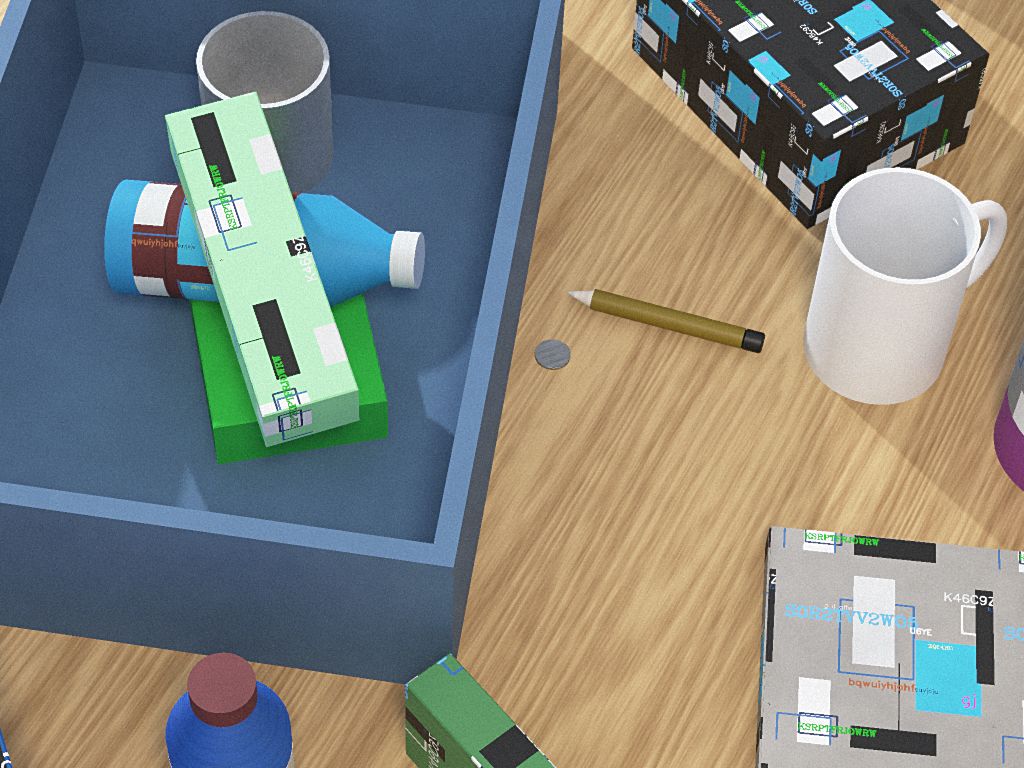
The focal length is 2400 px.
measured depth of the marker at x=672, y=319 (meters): 1.3
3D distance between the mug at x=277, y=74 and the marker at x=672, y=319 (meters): 0.3
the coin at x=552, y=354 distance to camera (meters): 1.3
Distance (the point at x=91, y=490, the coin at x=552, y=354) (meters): 0.3
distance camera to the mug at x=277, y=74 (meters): 1.4
